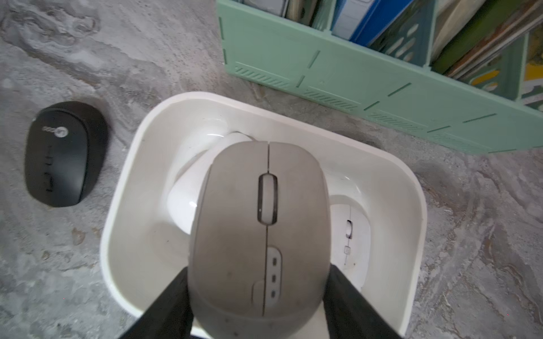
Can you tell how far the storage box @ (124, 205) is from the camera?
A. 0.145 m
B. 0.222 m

A

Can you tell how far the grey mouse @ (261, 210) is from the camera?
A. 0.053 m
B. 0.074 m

B

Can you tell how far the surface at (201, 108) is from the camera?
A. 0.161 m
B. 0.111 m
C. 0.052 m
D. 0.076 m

A

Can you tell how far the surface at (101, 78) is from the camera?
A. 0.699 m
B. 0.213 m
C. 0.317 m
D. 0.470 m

B

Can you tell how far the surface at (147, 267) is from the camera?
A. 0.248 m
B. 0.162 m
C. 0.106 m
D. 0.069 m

B

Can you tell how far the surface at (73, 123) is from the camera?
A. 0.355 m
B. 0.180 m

B

